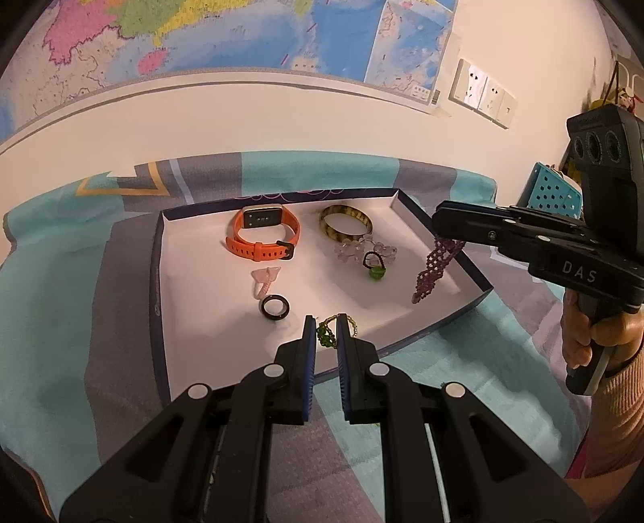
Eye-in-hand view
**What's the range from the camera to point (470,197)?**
approximately 20.0 in

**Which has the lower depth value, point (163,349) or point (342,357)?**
point (342,357)

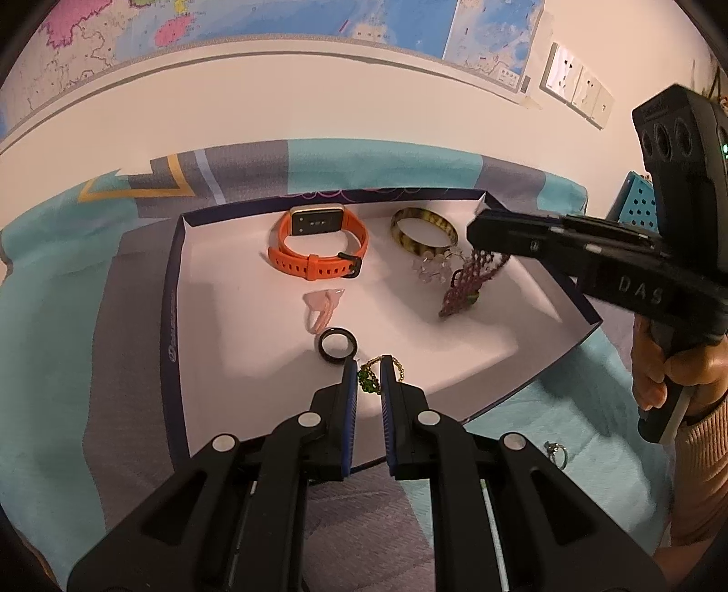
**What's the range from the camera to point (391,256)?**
approximately 8.4 in

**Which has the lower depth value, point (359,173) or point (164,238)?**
point (164,238)

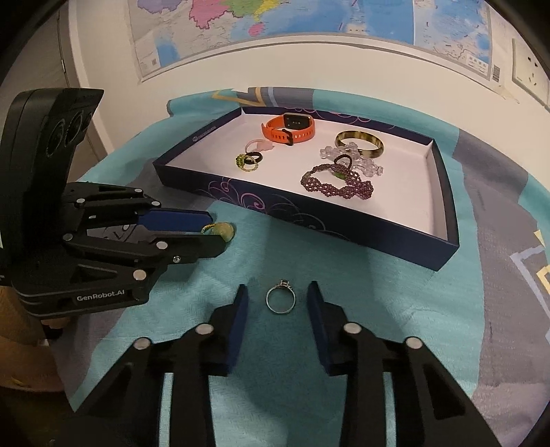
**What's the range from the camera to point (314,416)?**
approximately 3.1 in

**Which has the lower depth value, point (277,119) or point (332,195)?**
point (332,195)

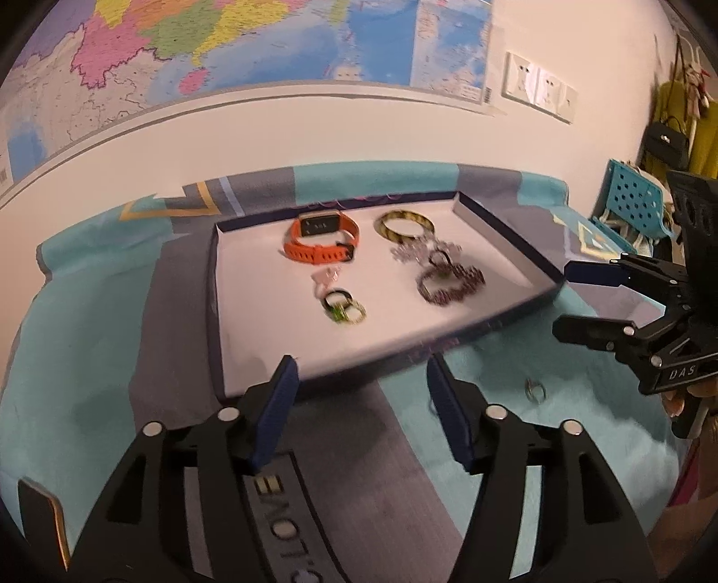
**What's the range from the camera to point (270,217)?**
approximately 10.1 in

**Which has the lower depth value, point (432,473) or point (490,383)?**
point (432,473)

